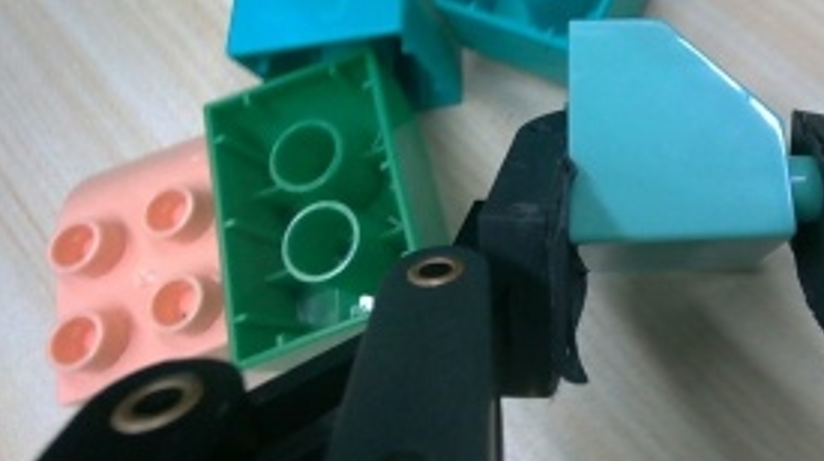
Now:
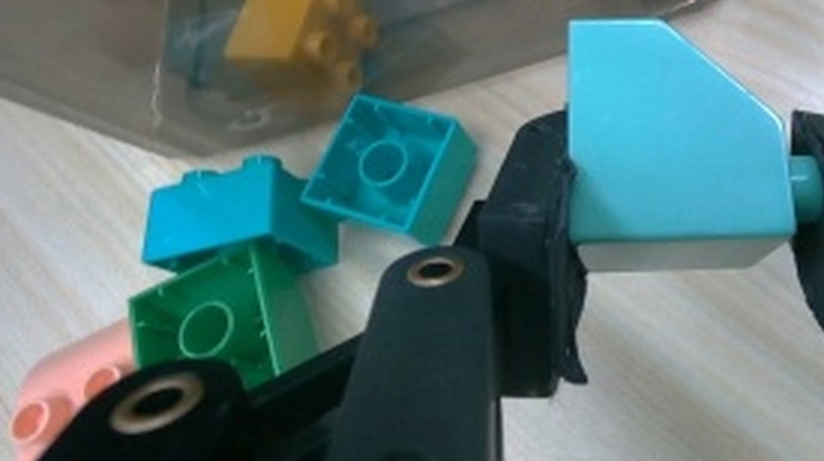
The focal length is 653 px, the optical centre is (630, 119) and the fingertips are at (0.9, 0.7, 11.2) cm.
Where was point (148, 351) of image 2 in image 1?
[230, 177]
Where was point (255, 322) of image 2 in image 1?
[372, 152]
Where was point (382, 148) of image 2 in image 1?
out of view
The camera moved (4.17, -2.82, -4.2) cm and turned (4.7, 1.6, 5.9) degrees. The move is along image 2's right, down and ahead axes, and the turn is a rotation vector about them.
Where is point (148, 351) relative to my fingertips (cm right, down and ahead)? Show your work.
Match in image 1: (230, 177)
Lens distortion: small
Corrected for the turn = (230, 177) rotated by (-4.7, -1.6, -5.9) degrees = (210, 276)
Parallax in y = 276 - 351 = -75 px
Pixels from centre = 276 - 119 = 157 px
Depth = (focal length × move down - pixels from centre × move ahead) / parallax = (653 × (-2.82) - 157 × (-4.2)) / (-75) = (-1841.46 - (-659.4)) / (-75) = -1182.06 / (-75) = 15.8 cm
Right of the camera ≈ -11.8 cm
Down from the camera ≈ 5.7 cm
Offset = (right, down, depth) - fingertips = (-11.8, 5.7, 15.8) - (0.9, 0.7, 11.2) = (-12.7, 5.0, 4.6) cm
Is that point where the fingertips would close? no
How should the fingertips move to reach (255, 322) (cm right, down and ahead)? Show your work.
Match in image 1: (372, 152)
Lens distortion: small
Corrected for the turn = (372, 152) rotated by (-4.7, -1.6, -5.9) degrees = (356, 235)
Parallax in x = 356 - 255 = 101 px
Pixels from centre = 356 - 630 = -274 px
Depth = (focal length × move right - pixels from centre × move ahead) / parallax = (653 × 4.17 - (-274) × (-4.2)) / 101 = (2723.01 - 1150.8) / 101 = 1572.21 / 101 = 15.6 cm
Right of the camera = (x - centre x) × depth / focal length = (255 - 630) × 15.6 / 653 = -9.0 cm
Down from the camera = (y - centre y) × depth / focal length = (322 - 119) × 15.6 / 653 = 4.8 cm
Offset = (right, down, depth) - fingertips = (-9.0, 4.8, 15.6) - (0.9, 0.7, 11.2) = (-9.9, 4.1, 4.4) cm
Is that point where the fingertips would close? no
